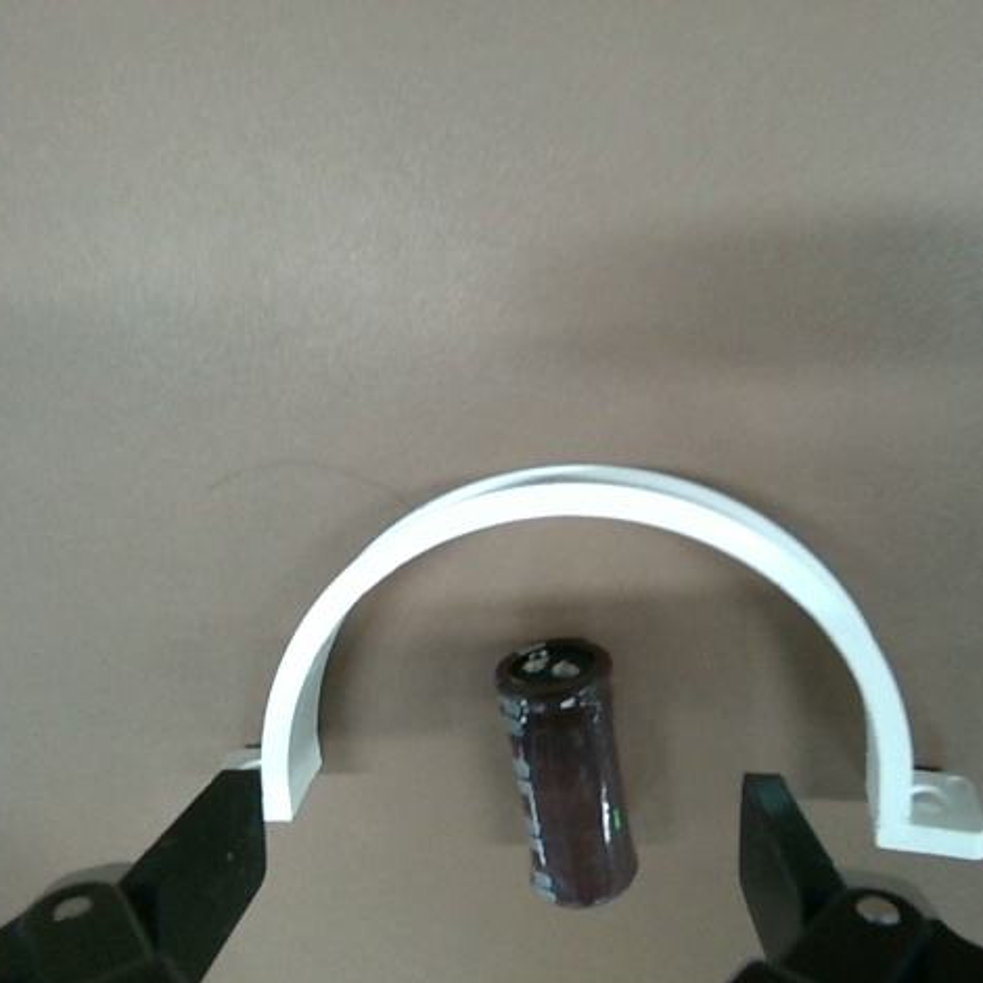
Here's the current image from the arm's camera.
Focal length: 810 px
how long is the electrolytic capacitor
[metres]
At full length, the electrolytic capacitor measures close to 0.067 metres.

Estimate the electrolytic capacitor's real width, not how big it looks in the image. [metres]
For the electrolytic capacitor, the width is 0.026 metres.

Distance of the electrolytic capacitor from the lens, in metres?
The distance from the camera to the electrolytic capacitor is 0.195 metres.

